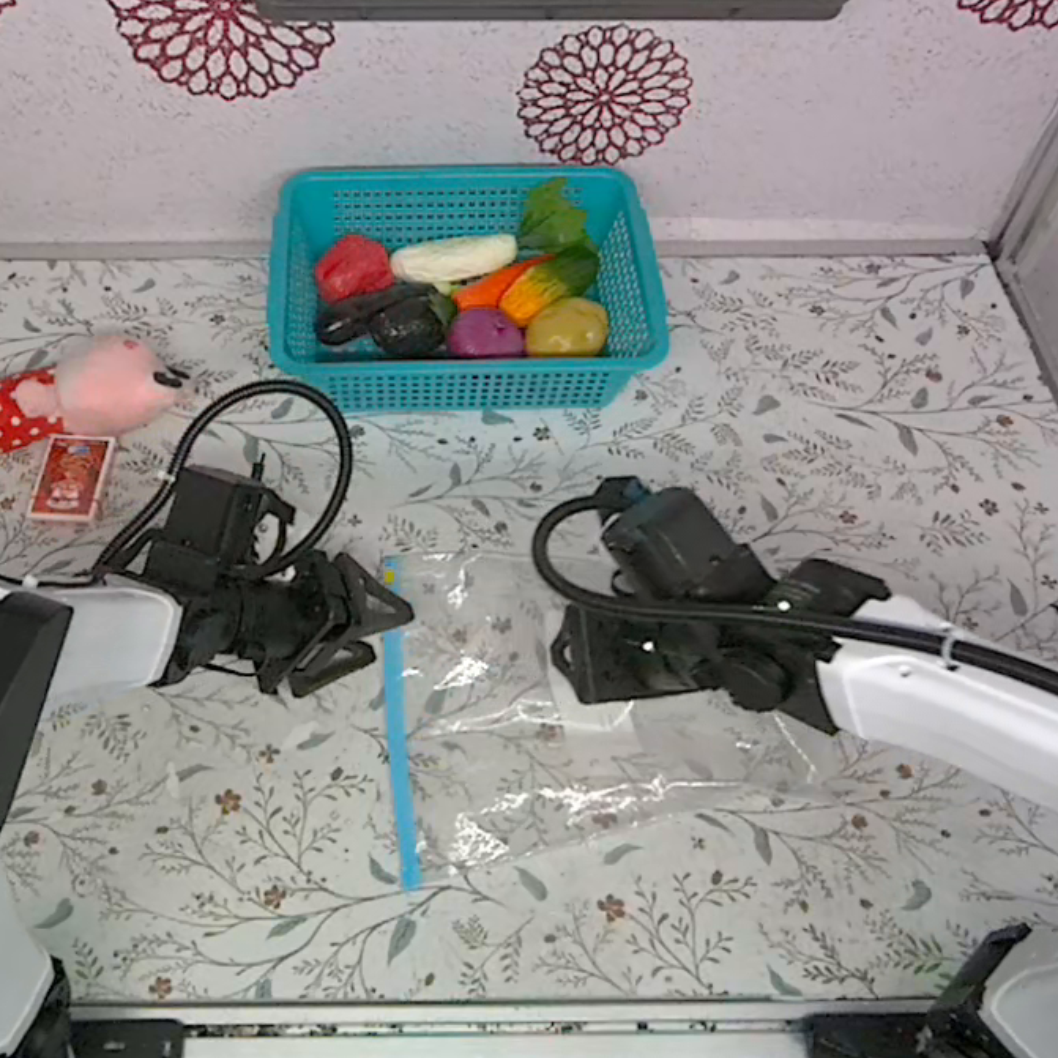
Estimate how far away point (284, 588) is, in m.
0.854
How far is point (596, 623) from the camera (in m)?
0.767
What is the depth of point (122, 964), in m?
0.802
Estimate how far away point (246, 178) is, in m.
1.203
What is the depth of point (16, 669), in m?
0.502
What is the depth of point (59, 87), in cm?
112.6
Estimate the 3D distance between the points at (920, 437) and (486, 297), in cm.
42.4
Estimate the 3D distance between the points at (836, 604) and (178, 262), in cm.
80.1
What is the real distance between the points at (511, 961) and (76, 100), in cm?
83.9
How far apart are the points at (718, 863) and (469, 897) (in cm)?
18.2
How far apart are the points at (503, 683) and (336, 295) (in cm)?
41.4
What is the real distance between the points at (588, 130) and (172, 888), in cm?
78.6
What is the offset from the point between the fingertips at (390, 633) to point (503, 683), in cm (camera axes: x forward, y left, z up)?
0.5, -9.0, -4.1
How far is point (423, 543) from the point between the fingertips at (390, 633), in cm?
10.7
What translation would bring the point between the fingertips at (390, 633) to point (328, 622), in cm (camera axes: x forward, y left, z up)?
-10.0, 4.2, 3.1
